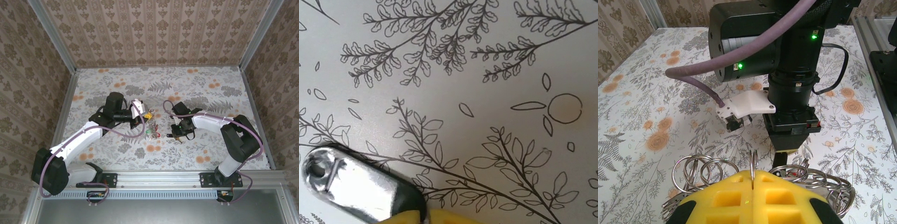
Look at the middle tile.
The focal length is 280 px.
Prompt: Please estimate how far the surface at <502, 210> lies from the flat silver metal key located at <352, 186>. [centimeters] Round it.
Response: Around 5 centimeters.

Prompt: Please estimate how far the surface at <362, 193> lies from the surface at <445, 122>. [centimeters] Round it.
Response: Around 4 centimeters.

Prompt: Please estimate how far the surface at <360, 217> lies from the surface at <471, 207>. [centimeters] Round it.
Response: Around 4 centimeters.

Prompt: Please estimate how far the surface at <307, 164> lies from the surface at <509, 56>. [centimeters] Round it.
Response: Around 8 centimeters.

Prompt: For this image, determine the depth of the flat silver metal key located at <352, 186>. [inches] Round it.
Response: Around 4 inches.

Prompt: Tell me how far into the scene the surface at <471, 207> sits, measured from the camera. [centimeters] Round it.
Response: Around 9 centimeters.

